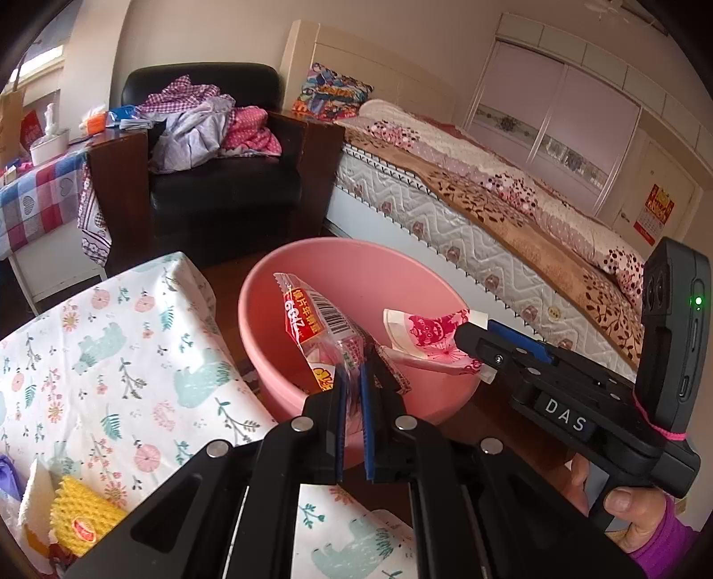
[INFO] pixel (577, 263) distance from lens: 66.3 cm
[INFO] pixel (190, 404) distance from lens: 16.8 cm
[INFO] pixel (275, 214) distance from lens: 97.7 cm
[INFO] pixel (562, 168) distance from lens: 192.5 cm
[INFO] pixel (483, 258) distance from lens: 76.1 cm
